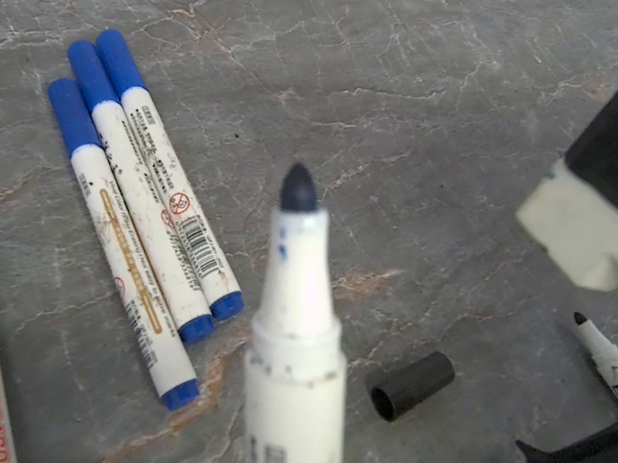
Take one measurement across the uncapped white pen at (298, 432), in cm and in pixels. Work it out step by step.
Real size ≈ 1.2 cm
Opposite edges: (245, 431), (344, 433)
Apparent size = √((344 − 245)² + (433 − 431)²) = 99 px
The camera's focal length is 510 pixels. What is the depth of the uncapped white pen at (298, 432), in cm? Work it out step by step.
Distance = focal length × real size / apparent size = 510 × 1.2 / 99 = 6.2 cm
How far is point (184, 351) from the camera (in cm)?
18.3
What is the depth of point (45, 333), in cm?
18.4
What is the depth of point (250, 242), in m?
0.222
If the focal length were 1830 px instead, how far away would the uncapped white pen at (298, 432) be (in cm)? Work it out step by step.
Distance = focal length × real size / apparent size = 1830 × 1.2 / 99 = 22.2 cm
